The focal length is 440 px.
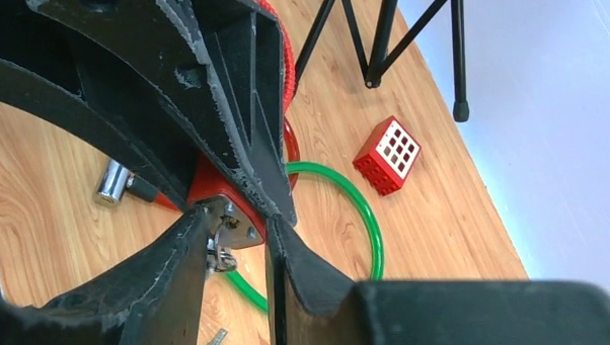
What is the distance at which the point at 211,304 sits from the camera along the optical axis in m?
0.393

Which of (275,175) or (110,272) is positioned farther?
(275,175)

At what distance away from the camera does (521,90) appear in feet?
2.370

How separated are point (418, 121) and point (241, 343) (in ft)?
1.523

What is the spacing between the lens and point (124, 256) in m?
0.361

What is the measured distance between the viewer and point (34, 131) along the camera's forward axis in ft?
1.151

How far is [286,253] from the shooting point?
10.2cm

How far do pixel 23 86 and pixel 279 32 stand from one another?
0.088 m

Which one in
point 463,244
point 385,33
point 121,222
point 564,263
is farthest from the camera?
point 564,263

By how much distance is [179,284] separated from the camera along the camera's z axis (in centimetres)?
10.0

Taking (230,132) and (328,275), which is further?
(230,132)

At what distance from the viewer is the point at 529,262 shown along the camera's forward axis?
0.748m

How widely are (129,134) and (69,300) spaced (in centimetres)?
6.8

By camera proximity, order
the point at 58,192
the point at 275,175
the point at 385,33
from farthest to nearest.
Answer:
1. the point at 385,33
2. the point at 58,192
3. the point at 275,175

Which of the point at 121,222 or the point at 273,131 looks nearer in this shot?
the point at 273,131

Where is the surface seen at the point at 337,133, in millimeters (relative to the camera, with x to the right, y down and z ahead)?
(42, -53, 589)

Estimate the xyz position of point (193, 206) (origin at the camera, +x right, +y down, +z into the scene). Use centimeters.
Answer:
(-3.8, 1.2, 14.5)

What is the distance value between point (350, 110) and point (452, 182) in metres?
0.211

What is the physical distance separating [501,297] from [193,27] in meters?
0.090

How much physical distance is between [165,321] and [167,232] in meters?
0.035

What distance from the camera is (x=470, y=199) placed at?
0.719 m

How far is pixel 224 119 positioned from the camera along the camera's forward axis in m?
0.122

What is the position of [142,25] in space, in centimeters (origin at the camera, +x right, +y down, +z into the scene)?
(-3.5, -3.2, 9.0)
